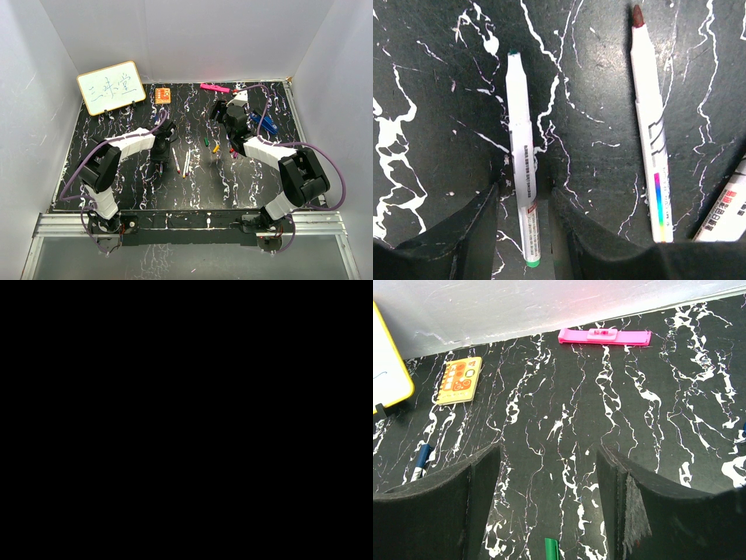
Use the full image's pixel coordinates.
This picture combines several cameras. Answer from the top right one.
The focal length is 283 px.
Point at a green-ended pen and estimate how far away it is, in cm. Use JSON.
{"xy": [520, 144], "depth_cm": 12.2}
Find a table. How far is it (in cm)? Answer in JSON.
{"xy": [388, 87], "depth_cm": 11.6}
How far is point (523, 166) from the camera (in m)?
0.13
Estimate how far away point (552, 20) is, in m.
0.10
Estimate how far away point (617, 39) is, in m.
0.10
